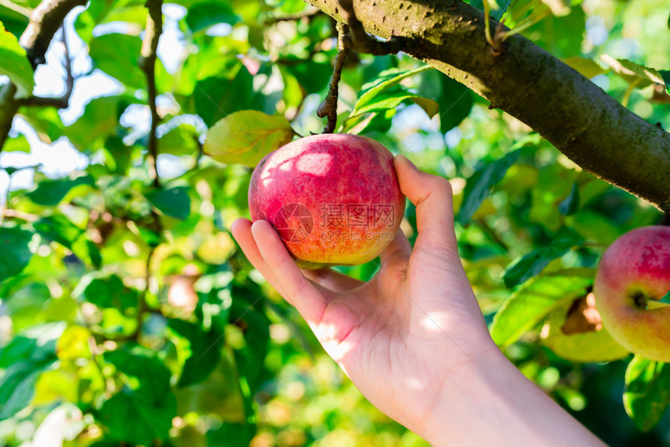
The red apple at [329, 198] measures 7.6 centimetres across.
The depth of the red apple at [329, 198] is 29.6 centimetres.
